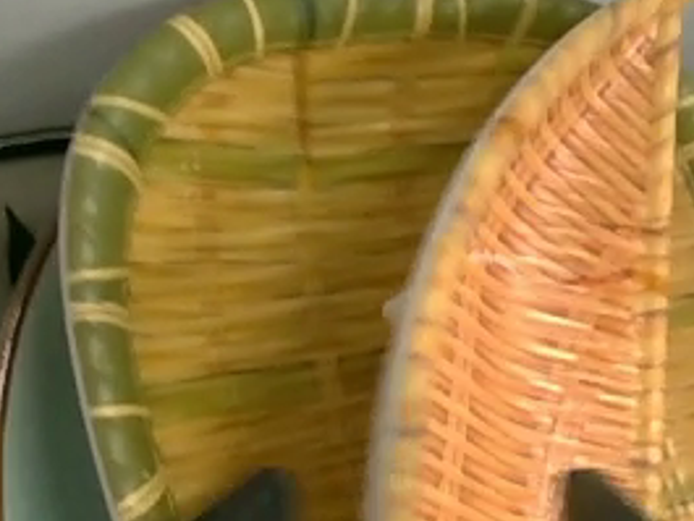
Estimate the camera's range to the surface at x=106, y=394. (in centimeters) Format: JSON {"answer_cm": 17.2}
Give the depth of the surface at x=561, y=11 relative to the camera. (in centimeters) Format: JSON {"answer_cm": 23.6}
How far does the surface at x=318, y=370 sit from the surface at x=595, y=30 in centimeters? Format: JSON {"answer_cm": 9.3}
Between the surface at x=221, y=195 and the surface at x=582, y=239, what's the distance in centimeters? Format: JSON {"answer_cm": 8.2}
What distance separates the surface at x=221, y=195 from the camera in centimeters? Format: JSON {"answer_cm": 19.9}
Estimate depth: the surface at x=318, y=370. (in centimeters) Format: JSON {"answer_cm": 20.1}
How much distance lies between the surface at x=561, y=11 and the surface at x=48, y=74, point to point in centimeters? Format: JSON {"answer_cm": 11.2}
Camera-to-surface at x=595, y=30 range in centimeters? Format: JSON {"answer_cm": 22.0}
